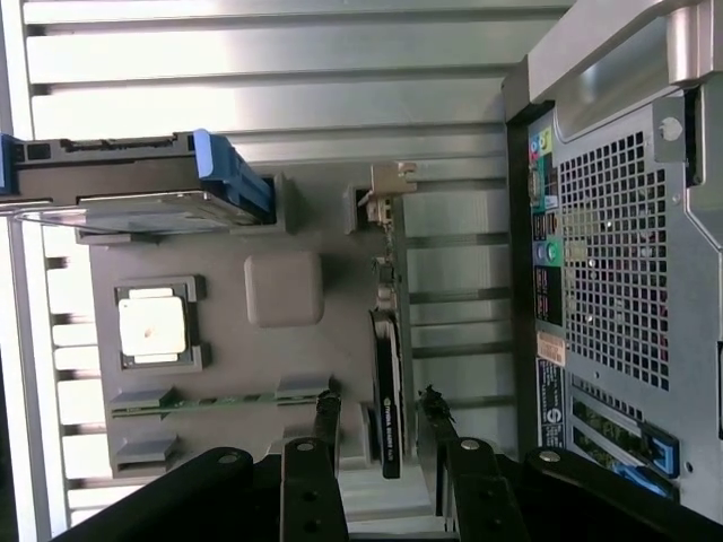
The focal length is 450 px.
Find how much deeper the surface at <507, 286> is than the surface at <228, 206> in this image. Reply in plain English. Answer: The surface at <507, 286> is farther by 127 millimetres.
Range to the surface at <453, 469>? Reply in plain English. Answer: Looks like 94 millimetres.
I'd like the distance from the camera to the surface at <447, 201>. Reply in plain English. Answer: Roughly 317 millimetres.
need distance the surface at <228, 206> to the surface at <632, 352>
Reply in plain English. Answer: Around 195 millimetres, point to point.
Please report the distance between the lens and the surface at <386, 452>. Reply in plain English. Answer: The camera is 245 millimetres from the surface at <386, 452>.
